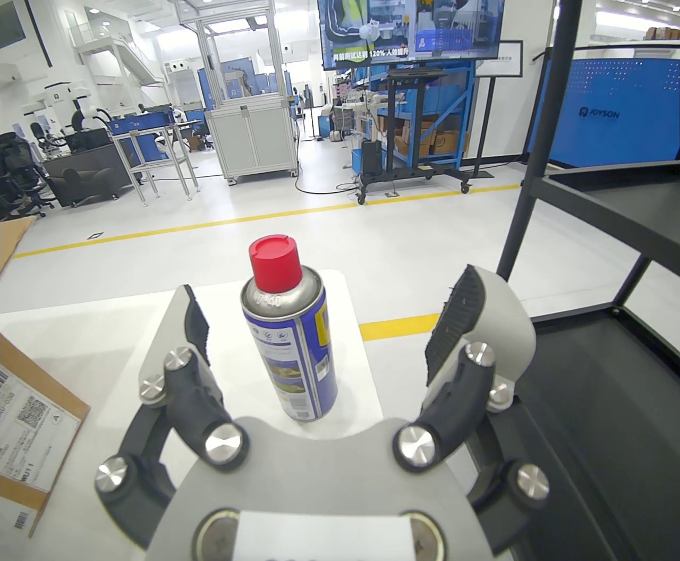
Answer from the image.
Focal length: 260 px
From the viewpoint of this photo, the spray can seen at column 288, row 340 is 7.0 inches away.
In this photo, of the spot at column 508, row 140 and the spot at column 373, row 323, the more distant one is the spot at column 508, row 140.
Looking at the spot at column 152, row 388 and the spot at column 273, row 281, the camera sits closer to the spot at column 152, row 388.
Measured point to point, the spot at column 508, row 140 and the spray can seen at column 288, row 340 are 140.5 inches apart.
